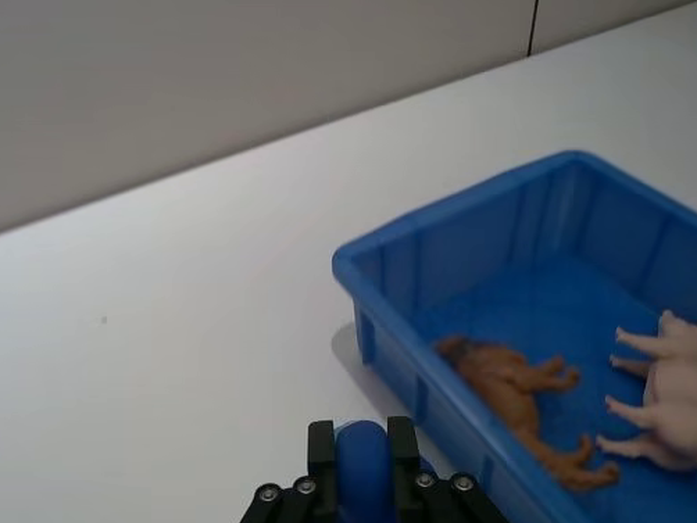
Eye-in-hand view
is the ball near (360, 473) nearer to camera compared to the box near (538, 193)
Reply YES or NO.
YES
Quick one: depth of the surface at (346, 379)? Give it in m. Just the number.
0.301
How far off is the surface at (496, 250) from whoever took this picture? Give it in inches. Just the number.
13.0
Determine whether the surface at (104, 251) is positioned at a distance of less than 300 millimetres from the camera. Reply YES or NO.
NO
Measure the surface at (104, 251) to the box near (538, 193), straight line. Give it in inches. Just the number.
11.6
